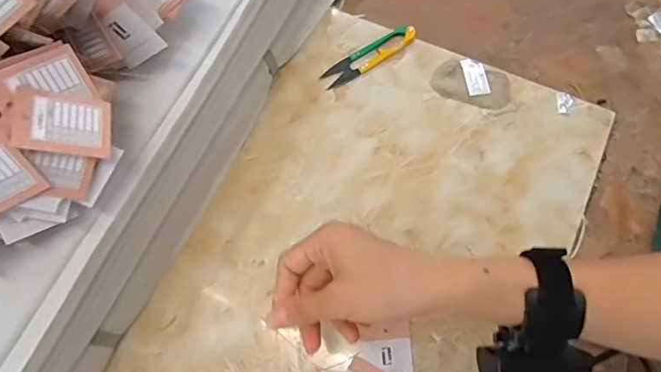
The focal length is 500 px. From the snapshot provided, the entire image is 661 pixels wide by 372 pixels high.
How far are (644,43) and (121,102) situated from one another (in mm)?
483

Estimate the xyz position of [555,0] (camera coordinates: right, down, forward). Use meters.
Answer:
(0.240, -0.198, 0.505)

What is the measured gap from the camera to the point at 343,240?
334 mm

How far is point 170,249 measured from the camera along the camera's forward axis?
44.1 centimetres

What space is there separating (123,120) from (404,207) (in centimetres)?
23.3

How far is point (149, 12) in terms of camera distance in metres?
0.332

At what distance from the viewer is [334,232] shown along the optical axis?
0.341m

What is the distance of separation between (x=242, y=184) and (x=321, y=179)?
0.073m

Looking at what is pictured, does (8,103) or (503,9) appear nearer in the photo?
(8,103)

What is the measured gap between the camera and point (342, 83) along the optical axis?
1.577 ft

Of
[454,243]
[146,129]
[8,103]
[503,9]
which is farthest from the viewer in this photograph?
[503,9]

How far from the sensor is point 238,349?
0.415 m

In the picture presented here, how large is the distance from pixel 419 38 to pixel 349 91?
100 mm

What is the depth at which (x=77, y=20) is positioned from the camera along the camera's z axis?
0.325 m

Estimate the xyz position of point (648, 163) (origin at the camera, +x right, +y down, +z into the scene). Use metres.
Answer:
(0.289, -0.020, 0.432)

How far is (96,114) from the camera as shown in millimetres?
317

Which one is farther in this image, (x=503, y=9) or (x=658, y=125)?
(x=503, y=9)

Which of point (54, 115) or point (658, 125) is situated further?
point (658, 125)

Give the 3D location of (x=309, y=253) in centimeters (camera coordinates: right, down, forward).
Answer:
(-1.3, 4.5, 34.7)

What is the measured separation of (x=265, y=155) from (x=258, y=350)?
168mm

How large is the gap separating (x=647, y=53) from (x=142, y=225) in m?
0.490

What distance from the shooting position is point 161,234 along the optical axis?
0.423m

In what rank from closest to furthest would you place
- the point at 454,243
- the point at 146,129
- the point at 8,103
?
the point at 8,103
the point at 146,129
the point at 454,243
